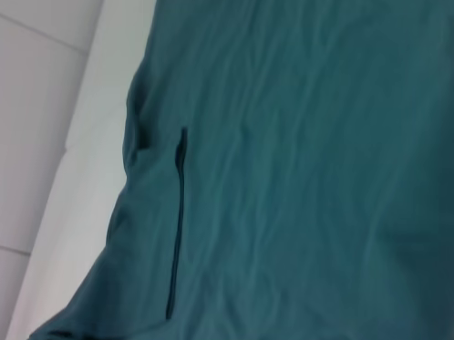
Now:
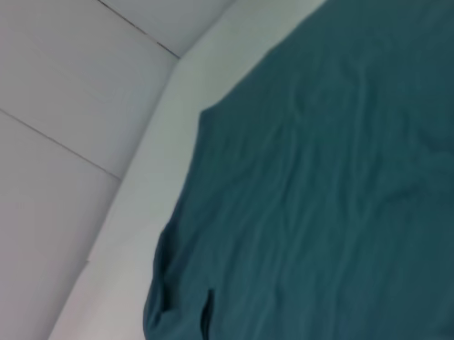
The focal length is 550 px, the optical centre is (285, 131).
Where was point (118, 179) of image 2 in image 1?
[86, 53]
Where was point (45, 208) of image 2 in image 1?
[8, 93]
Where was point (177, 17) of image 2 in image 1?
out of view
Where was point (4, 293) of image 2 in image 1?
out of view
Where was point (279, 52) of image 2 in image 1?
out of view
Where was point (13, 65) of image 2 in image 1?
out of view
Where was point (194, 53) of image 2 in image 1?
out of view
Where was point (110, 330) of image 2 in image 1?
[98, 226]
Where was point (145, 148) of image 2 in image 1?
[109, 16]
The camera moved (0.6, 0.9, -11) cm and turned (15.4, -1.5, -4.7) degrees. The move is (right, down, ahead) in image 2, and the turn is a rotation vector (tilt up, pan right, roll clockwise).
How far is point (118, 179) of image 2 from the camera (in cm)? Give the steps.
Match in image 1: (86, 53)
Lens distortion: small
With the camera's turn undone = (86, 53) rotated by (-15.4, 1.5, 4.7) degrees = (104, 186)
Disparity in x = 104 - 118 = -14 px
Pixels from centre = 104 - 285 = -181 px
Depth = (focal length × move right - pixels from centre × move ahead) / disparity = (550 × 0.6 - (-181) × (-11)) / (-14) = (330 - 1991) / (-14) = -1661 / (-14) = 118.6 cm
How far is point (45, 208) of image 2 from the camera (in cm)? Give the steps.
Match in image 1: (8, 93)
Lens distortion: small
With the camera's turn undone = (8, 93) rotated by (-15.4, 1.5, 4.7) degrees = (21, 219)
Disparity in x = 21 - 45 = -24 px
Pixels from centre = 21 - 285 = -264 px
Depth = (focal length × move right - pixels from centre × move ahead) / disparity = (550 × 0.6 - (-264) × (-11)) / (-24) = (330 - 2904) / (-24) = -2574 / (-24) = 107.2 cm
